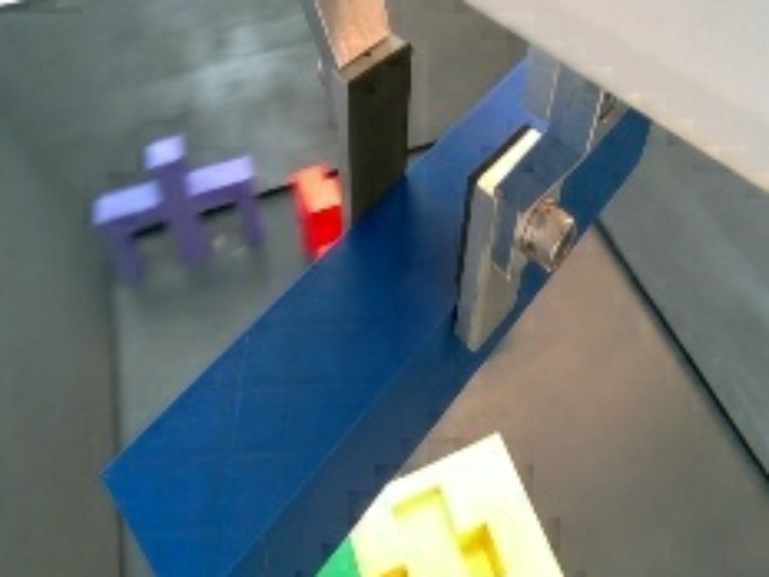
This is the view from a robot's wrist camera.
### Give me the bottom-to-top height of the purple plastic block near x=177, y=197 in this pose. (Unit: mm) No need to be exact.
102 mm

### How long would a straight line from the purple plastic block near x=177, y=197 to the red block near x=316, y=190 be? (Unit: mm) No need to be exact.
155 mm

